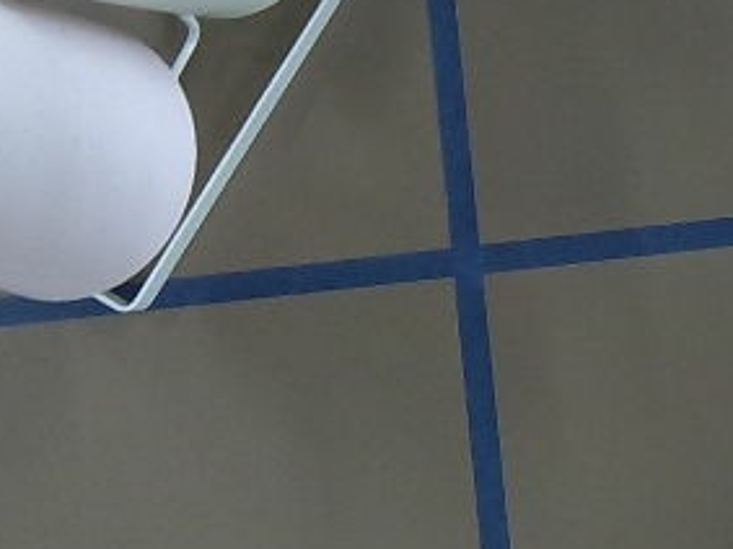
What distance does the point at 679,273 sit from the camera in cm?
39.5

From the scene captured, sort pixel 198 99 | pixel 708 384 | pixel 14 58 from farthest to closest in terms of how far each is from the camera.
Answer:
pixel 198 99 → pixel 708 384 → pixel 14 58

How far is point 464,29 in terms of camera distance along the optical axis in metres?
0.41

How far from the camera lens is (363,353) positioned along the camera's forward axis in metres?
0.41

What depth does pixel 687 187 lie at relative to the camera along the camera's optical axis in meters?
0.40

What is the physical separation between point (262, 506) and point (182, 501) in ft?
0.09

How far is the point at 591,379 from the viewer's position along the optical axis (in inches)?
15.70

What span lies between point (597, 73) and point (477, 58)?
1.61 inches

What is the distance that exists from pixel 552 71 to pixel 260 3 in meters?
0.12

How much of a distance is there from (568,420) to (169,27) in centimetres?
18.9

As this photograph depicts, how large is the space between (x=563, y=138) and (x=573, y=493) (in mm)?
119

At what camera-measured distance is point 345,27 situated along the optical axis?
16.31 inches

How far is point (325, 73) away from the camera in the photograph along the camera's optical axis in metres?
0.41

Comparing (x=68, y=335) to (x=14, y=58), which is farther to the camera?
(x=68, y=335)

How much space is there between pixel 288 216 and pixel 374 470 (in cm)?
9.0

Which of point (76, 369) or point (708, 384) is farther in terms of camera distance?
point (76, 369)

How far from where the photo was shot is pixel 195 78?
0.42m

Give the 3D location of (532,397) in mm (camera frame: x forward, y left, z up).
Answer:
(402, -55, -41)

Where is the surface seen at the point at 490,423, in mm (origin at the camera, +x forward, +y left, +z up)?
(403, -42, -50)

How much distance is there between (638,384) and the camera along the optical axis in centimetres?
39.6

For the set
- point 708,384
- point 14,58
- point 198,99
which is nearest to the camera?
point 14,58

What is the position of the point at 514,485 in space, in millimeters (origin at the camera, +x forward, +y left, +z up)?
(402, -49, -71)
